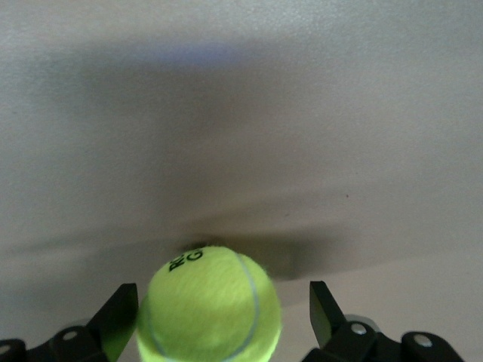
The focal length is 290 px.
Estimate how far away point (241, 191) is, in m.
0.147
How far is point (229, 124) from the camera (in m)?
0.132
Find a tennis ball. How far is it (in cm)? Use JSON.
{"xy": [210, 307], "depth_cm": 12.2}
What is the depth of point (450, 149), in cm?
13.8
